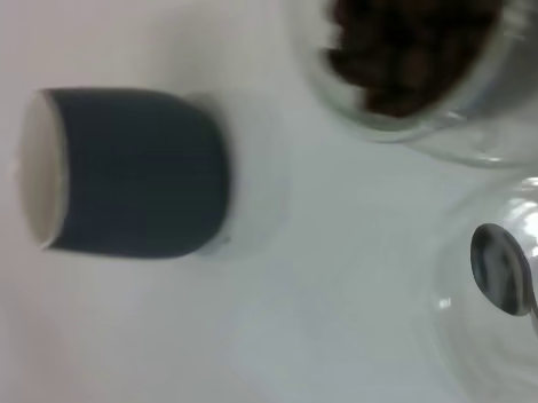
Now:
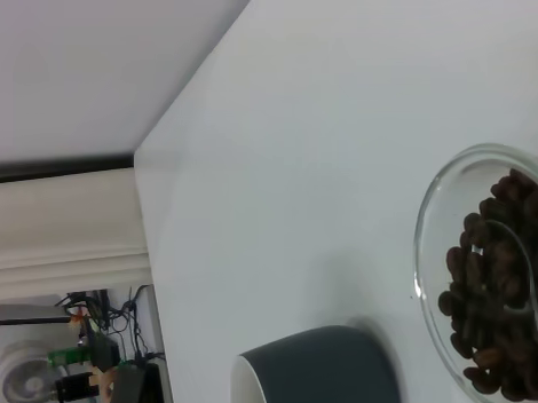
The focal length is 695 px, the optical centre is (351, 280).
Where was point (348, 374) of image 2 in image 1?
[173, 146]
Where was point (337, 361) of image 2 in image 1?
[162, 127]
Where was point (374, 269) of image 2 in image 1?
[228, 34]
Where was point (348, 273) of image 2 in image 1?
[194, 38]
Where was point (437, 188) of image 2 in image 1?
out of view
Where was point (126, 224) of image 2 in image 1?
out of view
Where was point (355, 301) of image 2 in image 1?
[196, 74]
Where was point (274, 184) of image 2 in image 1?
out of view
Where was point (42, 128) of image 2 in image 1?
out of view
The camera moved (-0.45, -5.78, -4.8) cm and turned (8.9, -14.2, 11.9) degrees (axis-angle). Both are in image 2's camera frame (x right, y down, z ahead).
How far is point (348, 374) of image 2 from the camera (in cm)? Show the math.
In image 1: (173, 146)
Lens distortion: small
With the camera's turn undone = (173, 146) rotated by (-8.9, 14.2, -11.9) degrees = (338, 278)
Disparity in y = 278 - 374 = -96 px
Pixels from centre = 278 - 280 = -2 px
Depth = (focal length × move down - pixels from centre × move ahead) / disparity = (695 × (-5.78) - (-2) × (-4.8)) / (-96) = (-4017.1 - 9.6) / (-96) = -4026.7 / (-96) = 41.9 cm
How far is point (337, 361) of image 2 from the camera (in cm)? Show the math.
In image 1: (162, 127)
Lens distortion: small
With the camera's turn undone = (162, 127) rotated by (-8.9, 14.2, -11.9) degrees = (325, 263)
Disparity in y = 263 - 361 = -98 px
Pixels from centre = 263 - 280 = -17 px
Depth = (focal length × move down - pixels from centre × move ahead) / disparity = (695 × (-5.78) - (-17) × (-4.8)) / (-98) = (-4017.1 - 81.6) / (-98) = -4098.7 / (-98) = 41.8 cm
